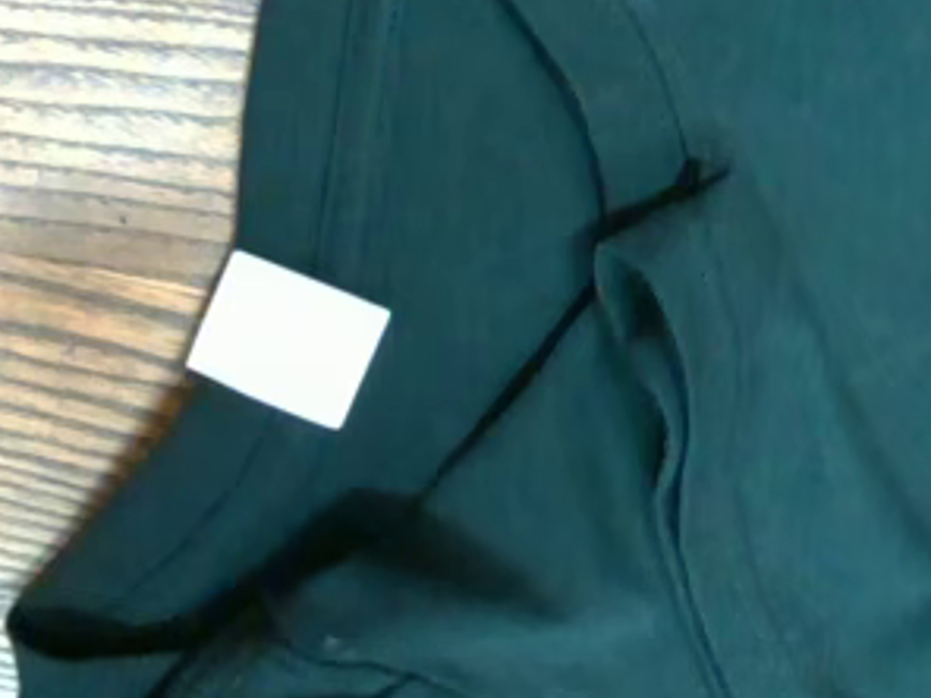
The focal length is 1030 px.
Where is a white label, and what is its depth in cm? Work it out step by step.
Location: (287, 341)
Edge pixels: (210, 309), (364, 371)
Apparent size = √((364 − 210)² + (371 − 309)²) = 166 px
Actual size ≈ 3.5 cm
Distance = focal length × actual size / apparent size = 1030 × 3.5 / 166 = 21.7 cm
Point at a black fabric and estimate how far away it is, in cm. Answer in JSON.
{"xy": [872, 476], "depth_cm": 23.8}
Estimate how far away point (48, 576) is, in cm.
22.7
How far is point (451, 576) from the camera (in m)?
0.23
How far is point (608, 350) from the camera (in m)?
0.22
